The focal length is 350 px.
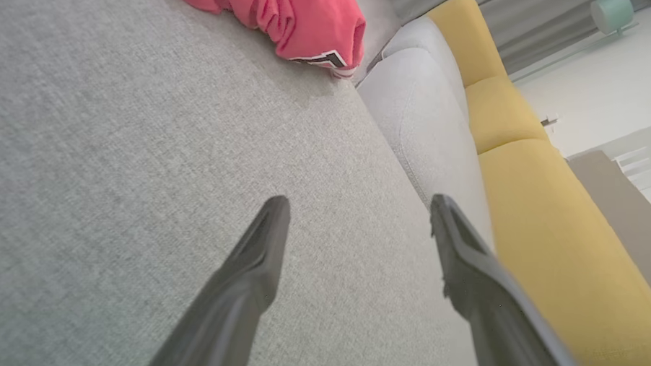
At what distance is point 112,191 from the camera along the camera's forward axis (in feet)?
0.464

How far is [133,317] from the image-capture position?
0.133 m

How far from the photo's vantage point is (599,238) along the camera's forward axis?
2.971 feet

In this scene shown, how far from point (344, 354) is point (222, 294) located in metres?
0.150

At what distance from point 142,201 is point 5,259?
4.7 cm

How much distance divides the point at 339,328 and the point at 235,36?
0.196 m

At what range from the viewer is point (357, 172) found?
0.293 metres

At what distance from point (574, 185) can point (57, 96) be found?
56.10 inches

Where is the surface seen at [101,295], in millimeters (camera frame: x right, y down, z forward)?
(-77, 39, 128)

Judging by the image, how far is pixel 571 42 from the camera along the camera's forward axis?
10.140ft

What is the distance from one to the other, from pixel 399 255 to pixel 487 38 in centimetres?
276.7

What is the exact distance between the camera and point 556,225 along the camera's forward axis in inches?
39.69

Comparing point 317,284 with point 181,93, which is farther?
point 317,284

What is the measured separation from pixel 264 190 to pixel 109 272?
88 mm

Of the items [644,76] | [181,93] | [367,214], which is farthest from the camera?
[644,76]

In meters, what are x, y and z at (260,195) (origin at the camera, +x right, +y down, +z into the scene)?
(-0.035, 0.007, 0.199)

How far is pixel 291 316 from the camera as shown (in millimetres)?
185

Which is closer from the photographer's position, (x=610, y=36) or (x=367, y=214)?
(x=367, y=214)

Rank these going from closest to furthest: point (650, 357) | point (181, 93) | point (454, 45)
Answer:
1. point (181, 93)
2. point (650, 357)
3. point (454, 45)

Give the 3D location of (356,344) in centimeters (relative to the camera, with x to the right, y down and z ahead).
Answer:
(1.9, 9.5, 20.8)

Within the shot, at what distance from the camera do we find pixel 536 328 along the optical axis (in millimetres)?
59

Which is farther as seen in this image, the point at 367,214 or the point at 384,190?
the point at 384,190

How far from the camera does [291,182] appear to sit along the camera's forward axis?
22.1cm
